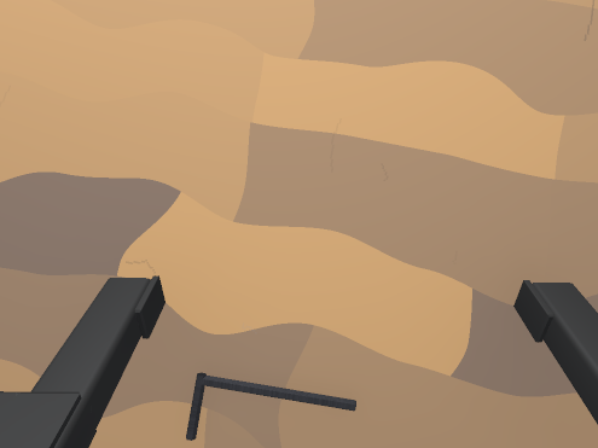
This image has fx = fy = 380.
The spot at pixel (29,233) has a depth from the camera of 14 centimeters.
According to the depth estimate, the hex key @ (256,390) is 13 centimeters from the camera.
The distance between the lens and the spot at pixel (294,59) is 13 centimeters.
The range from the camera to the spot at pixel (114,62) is 14 centimeters.
